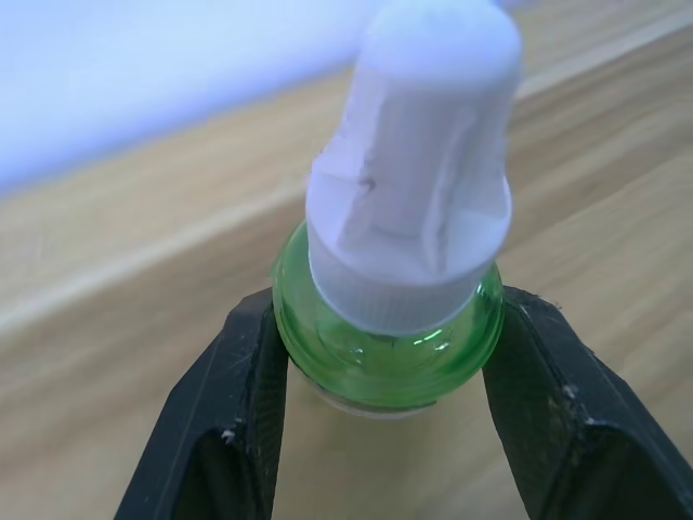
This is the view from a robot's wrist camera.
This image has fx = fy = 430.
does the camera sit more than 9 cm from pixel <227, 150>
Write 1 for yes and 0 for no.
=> 1
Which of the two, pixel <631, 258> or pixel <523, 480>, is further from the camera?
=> The farther one is pixel <631, 258>.
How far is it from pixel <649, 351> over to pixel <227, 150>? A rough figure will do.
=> My estimate is 17 cm.
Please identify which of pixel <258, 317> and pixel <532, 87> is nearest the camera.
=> Pixel <258, 317> sits closer.
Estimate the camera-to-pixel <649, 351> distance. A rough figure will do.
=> About 13 cm from the camera.
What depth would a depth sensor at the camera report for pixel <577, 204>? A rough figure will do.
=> Looks like 16 cm.
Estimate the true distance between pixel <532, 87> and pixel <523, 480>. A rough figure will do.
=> Around 18 cm.
